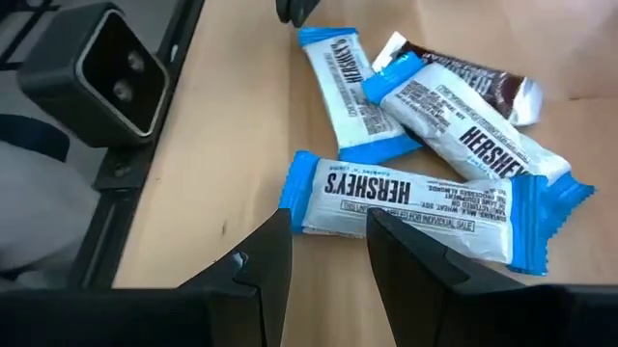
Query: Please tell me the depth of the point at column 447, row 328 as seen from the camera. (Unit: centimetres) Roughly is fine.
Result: 6cm.
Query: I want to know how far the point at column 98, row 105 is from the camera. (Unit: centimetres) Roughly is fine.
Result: 12cm.
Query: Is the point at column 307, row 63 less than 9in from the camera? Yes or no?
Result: Yes.
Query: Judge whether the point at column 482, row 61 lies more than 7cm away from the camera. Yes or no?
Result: Yes.
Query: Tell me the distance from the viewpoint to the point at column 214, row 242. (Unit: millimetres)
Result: 128mm.
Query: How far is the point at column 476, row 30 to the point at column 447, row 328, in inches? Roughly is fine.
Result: 7in.
